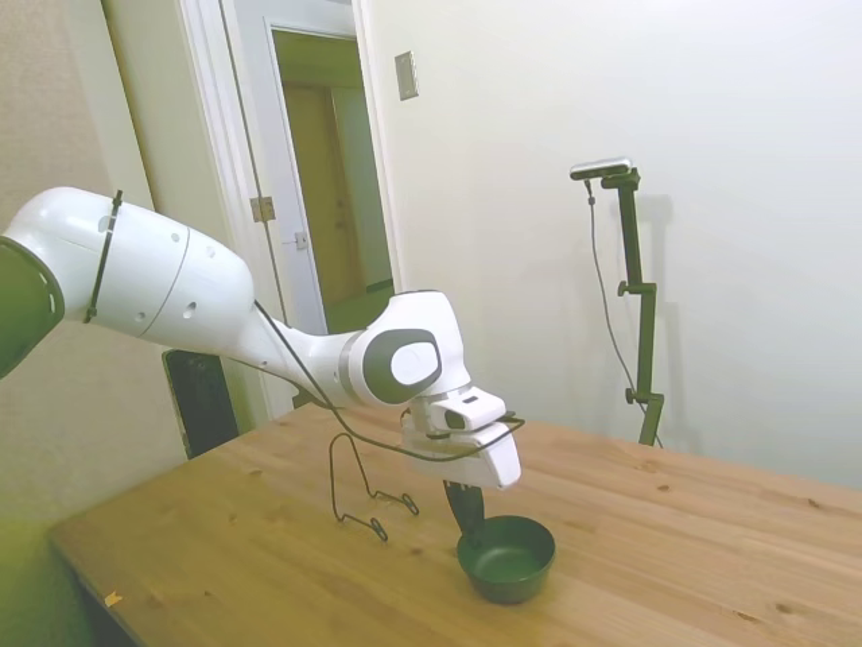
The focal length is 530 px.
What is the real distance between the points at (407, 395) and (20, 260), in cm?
37.1
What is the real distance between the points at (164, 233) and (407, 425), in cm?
42.1
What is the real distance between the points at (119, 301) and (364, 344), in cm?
24.7
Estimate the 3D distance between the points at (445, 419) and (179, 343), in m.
0.316
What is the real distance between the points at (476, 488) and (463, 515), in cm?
5.3
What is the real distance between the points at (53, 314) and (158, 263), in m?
0.083
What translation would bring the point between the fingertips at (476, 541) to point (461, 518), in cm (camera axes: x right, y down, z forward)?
-2.0, -3.2, -0.4
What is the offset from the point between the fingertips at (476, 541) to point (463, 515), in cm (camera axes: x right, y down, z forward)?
-1.6, -3.5, -0.3
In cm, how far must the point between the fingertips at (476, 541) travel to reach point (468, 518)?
4.1
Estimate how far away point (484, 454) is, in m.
0.633
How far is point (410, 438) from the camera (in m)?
0.751
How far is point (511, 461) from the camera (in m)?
0.631
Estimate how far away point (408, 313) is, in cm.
64.0
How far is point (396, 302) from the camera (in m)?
0.655
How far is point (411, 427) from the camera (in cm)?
74.2
